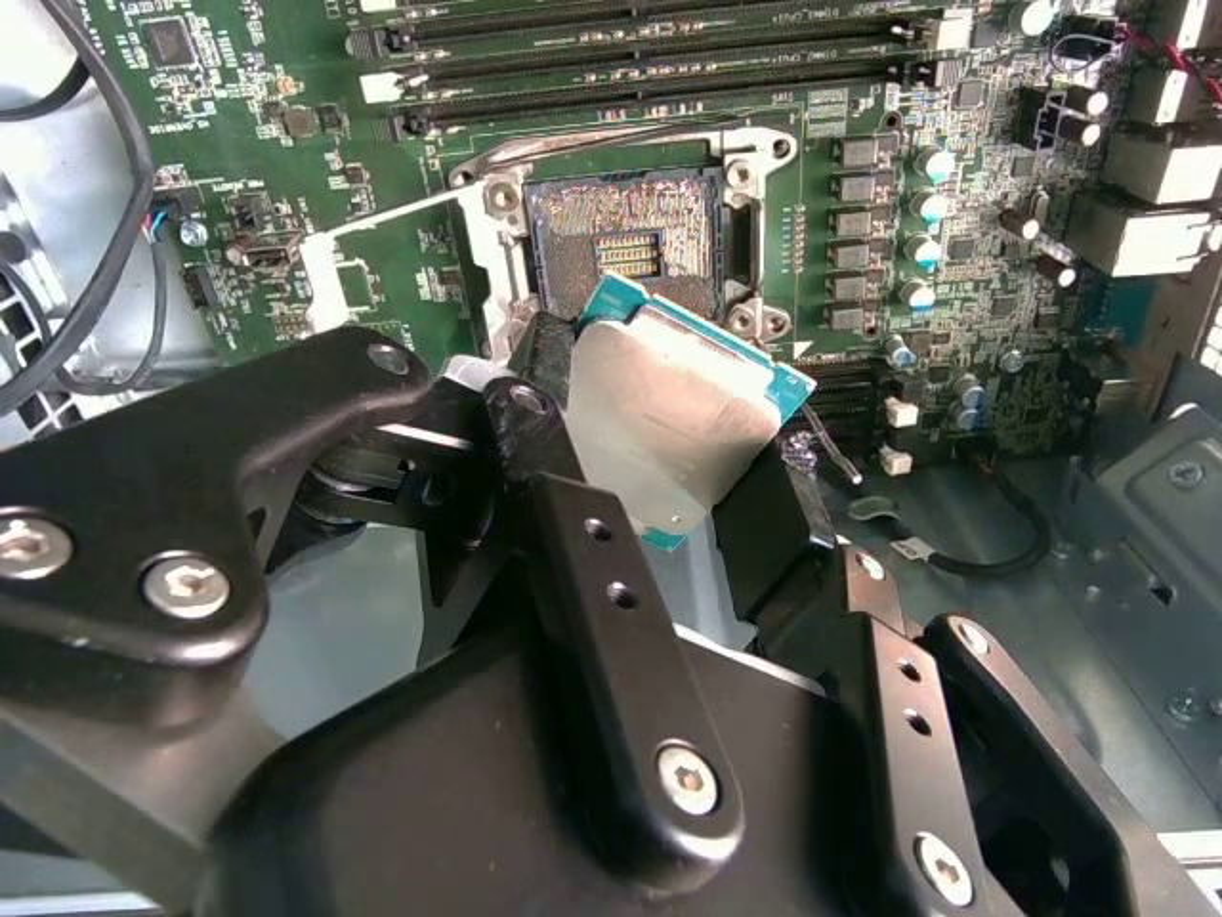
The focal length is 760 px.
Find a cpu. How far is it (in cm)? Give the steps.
Position in the image: (667, 411)
Endpoints: (571, 370), (746, 467)
Size in the image = √((746 - 571)² + (467 - 370)²) = 200 px
Real size ≈ 3.8 cm
Depth = focal length · real size / size in the image = 760 · 3.8 / 200 = 14.4 cm
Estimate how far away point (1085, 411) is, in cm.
25.2
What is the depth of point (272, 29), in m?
0.204
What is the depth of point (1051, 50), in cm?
20.7
